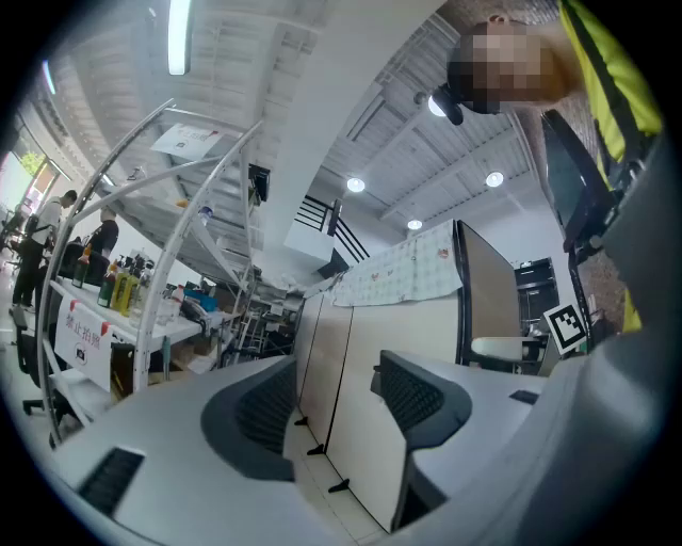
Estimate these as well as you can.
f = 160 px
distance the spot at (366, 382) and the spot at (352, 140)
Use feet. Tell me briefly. 16.8 ft
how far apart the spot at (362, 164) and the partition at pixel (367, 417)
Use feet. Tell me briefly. They're about 18.3 ft apart.
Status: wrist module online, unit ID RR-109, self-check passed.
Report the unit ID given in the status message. The unit ID is RR-109.
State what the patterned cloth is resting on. The patterned cloth is draped over the top of the white partition panels.
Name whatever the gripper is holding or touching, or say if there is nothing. Nothing.
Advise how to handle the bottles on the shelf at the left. Grip gently and keep upright.
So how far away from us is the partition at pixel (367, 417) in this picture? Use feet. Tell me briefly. 2.6 ft, roughly.
